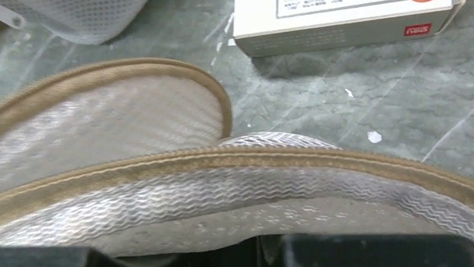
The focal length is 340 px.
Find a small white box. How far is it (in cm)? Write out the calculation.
Location: (308, 7)
Edge pixels: (235, 10), (458, 10)
Size in pixels = 458 - 235 = 223 px
True size ≈ 11.4 cm
Depth = focal length × true size / size in pixels = 340 × 11.4 / 223 = 17.4 cm
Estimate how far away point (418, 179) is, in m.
0.066
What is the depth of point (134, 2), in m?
0.238
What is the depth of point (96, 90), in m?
0.099
